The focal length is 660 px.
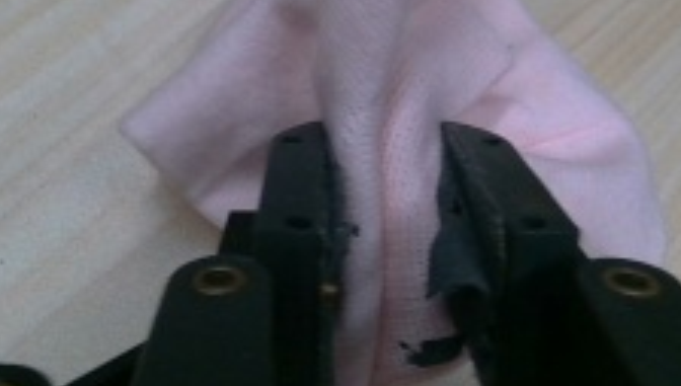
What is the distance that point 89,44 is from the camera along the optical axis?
12.5 cm

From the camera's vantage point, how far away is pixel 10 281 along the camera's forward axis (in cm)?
11.0

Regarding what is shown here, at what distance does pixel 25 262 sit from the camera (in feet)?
0.36

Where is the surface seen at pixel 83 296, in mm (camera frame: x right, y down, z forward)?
(-43, 17, 111)

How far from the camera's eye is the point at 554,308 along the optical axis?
0.07m

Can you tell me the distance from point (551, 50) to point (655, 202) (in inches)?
1.25

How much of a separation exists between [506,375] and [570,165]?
42 millimetres

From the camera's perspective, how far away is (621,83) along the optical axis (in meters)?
0.14

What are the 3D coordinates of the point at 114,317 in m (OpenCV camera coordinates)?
(-0.038, 0.021, 0.110)

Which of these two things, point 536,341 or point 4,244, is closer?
point 536,341

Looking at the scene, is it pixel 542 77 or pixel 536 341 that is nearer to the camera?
pixel 536 341

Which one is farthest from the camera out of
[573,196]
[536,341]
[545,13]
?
[545,13]

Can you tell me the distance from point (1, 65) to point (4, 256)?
0.04 meters

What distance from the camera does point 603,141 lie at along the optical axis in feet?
0.36

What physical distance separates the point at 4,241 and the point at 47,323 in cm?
1.6

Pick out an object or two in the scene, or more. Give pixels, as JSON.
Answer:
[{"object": "small pink sock", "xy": [399, 68]}]

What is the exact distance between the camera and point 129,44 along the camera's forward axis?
126 mm

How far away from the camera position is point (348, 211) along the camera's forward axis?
0.08 m
